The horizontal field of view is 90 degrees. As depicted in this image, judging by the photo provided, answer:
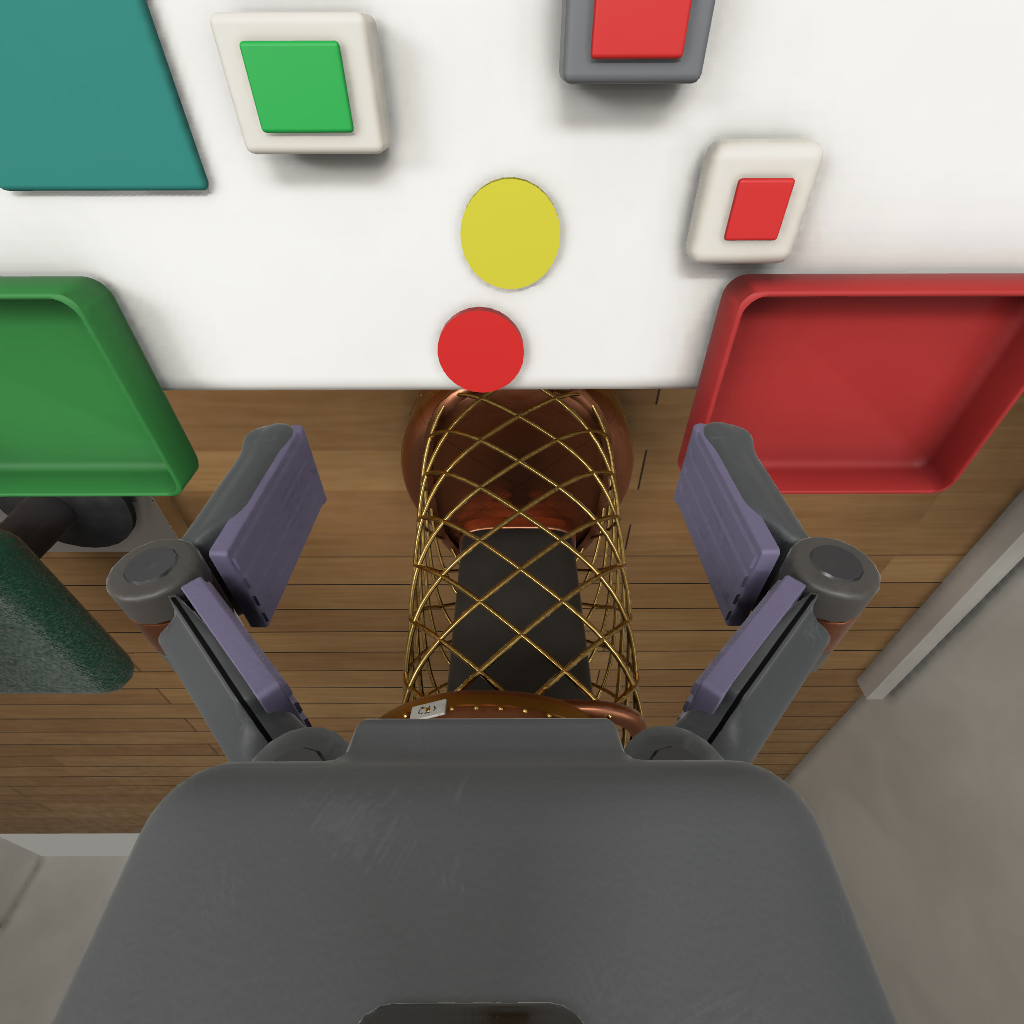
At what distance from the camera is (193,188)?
0.726ft

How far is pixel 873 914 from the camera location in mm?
2224

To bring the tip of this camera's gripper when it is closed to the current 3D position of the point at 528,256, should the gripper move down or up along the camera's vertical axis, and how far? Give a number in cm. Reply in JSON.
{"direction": "up", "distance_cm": 10.7}

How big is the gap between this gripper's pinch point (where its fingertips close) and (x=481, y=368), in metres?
0.157

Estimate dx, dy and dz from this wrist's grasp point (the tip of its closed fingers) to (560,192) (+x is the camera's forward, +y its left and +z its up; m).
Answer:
(0.091, -0.025, 0.128)

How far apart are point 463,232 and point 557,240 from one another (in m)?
0.043

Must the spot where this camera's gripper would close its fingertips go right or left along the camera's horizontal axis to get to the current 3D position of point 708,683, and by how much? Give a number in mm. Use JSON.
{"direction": "right", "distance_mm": 32}

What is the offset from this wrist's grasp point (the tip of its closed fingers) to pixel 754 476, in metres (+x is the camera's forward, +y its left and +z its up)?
(-0.026, -0.055, -0.006)

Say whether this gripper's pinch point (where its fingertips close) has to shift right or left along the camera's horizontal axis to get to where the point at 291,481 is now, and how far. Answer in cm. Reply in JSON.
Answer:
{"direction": "left", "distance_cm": 4.9}

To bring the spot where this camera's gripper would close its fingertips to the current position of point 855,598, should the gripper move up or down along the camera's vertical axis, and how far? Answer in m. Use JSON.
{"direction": "down", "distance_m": 0.028}

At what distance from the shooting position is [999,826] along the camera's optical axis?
1.647 meters

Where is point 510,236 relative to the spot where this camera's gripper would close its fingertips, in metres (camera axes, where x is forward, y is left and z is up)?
(0.100, -0.003, 0.113)

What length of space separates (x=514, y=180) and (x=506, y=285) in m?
0.044

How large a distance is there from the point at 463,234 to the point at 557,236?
0.142 ft

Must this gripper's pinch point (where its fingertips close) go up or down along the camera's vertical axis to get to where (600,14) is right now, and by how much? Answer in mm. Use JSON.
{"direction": "up", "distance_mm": 151}

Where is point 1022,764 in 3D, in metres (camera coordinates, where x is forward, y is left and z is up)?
(1.572, -1.566, -0.775)

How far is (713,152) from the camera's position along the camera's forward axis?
20.6 centimetres

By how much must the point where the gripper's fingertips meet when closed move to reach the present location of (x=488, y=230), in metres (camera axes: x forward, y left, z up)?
(0.098, 0.007, 0.115)

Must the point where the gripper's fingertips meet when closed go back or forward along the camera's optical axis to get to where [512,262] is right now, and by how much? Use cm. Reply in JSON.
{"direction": "forward", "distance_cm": 10.7}

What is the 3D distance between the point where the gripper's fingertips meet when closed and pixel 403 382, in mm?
176
